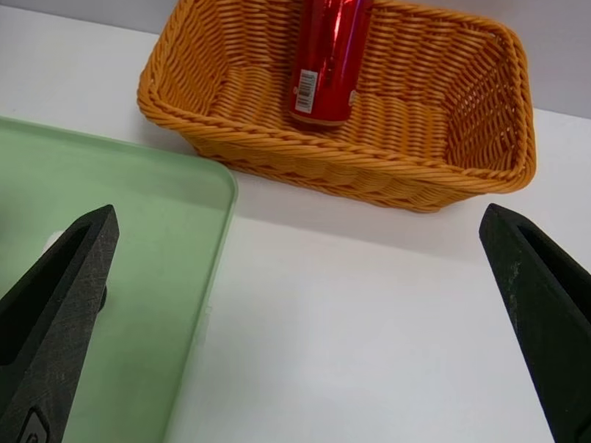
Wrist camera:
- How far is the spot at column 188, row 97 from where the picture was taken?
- 16.4 in
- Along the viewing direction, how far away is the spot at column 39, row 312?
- 3.2 in
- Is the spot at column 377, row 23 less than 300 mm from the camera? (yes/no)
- no
